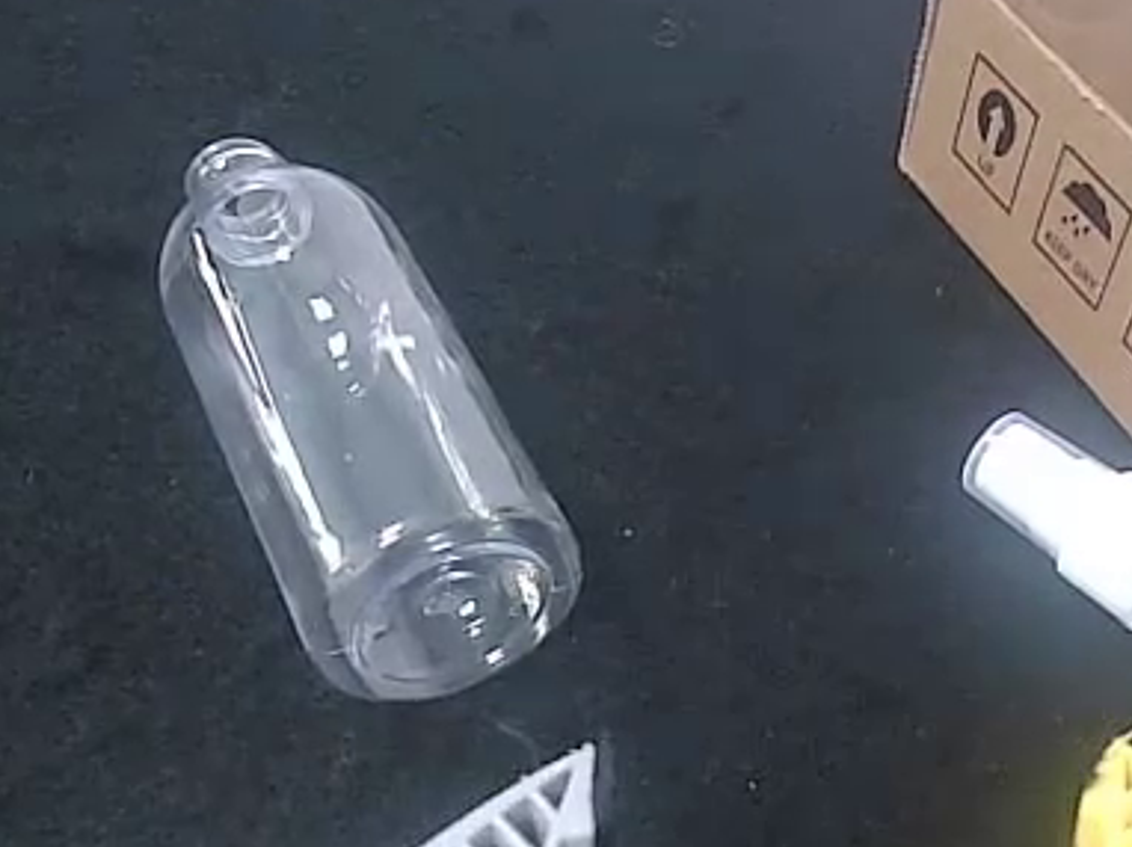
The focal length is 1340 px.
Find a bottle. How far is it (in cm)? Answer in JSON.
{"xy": [416, 537], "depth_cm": 19.1}
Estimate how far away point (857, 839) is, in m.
0.21
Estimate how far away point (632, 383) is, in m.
0.27
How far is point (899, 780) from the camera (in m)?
0.22
